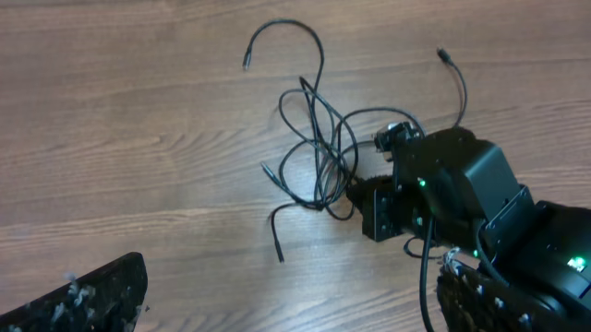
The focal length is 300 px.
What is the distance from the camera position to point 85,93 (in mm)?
495

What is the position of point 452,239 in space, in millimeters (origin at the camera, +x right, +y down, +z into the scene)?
(140, 65, 268)

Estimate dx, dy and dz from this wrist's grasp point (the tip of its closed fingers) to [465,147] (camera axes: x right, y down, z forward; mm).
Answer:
(132, -49, 136)

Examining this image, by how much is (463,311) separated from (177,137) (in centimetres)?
48.4

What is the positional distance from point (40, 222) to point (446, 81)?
71.6 cm

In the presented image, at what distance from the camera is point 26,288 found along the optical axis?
0.437 m

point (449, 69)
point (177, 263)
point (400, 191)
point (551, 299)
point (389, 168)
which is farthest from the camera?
point (449, 69)

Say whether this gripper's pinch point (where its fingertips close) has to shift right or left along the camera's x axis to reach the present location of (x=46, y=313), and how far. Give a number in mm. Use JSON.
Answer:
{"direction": "left", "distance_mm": 49}

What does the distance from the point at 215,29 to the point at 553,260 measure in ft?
1.818

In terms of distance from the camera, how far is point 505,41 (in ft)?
1.877

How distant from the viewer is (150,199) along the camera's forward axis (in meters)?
0.472

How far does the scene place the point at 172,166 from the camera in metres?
0.484

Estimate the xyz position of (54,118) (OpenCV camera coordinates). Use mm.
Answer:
(-396, -79, 485)

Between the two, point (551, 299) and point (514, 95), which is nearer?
point (551, 299)

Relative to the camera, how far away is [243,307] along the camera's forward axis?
0.454 metres

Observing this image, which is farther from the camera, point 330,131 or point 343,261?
point 330,131

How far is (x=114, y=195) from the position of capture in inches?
18.50

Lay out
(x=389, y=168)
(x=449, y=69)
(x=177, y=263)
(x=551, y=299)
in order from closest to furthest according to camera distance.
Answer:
(x=551, y=299), (x=177, y=263), (x=389, y=168), (x=449, y=69)

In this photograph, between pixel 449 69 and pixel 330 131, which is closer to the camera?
pixel 330 131

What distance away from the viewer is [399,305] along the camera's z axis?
0.471 meters

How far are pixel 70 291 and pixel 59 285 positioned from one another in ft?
1.651

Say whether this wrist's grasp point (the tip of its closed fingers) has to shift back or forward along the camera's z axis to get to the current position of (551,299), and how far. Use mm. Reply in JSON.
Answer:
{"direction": "forward", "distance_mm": 102}

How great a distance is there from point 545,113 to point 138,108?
28.56 inches

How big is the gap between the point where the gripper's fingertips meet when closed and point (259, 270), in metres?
0.396

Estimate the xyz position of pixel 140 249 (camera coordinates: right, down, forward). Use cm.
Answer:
(-23.9, 12.8, 45.8)

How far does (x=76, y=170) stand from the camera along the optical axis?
47.2cm

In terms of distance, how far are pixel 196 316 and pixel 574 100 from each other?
0.768m
